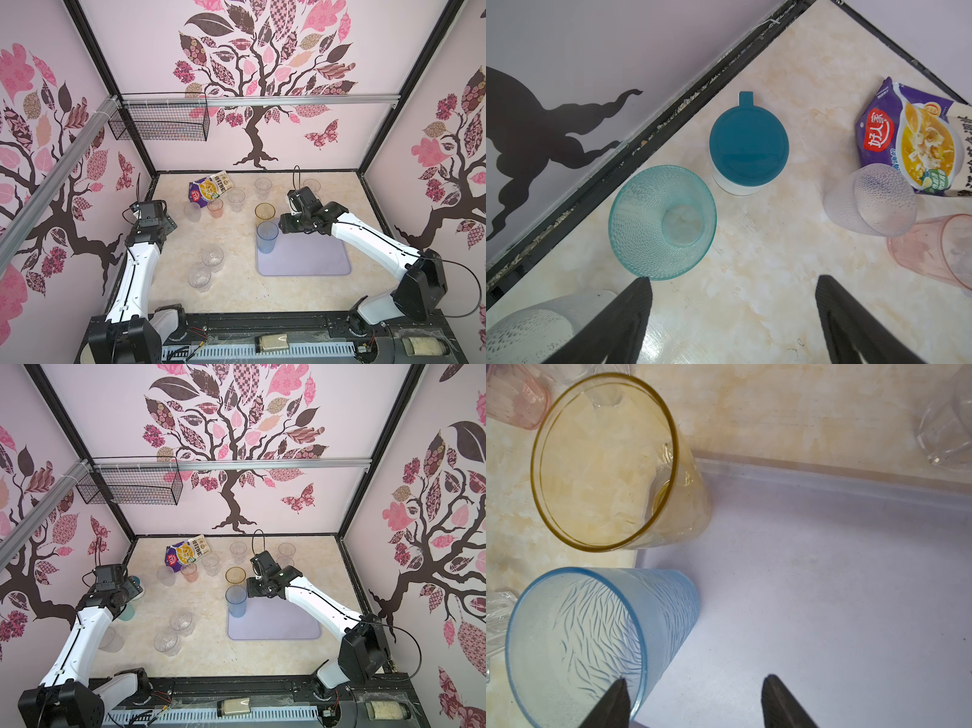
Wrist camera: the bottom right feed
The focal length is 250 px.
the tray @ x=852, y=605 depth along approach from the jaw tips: 10.7 cm.
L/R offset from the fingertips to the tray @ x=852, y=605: 13.6 cm to the right.
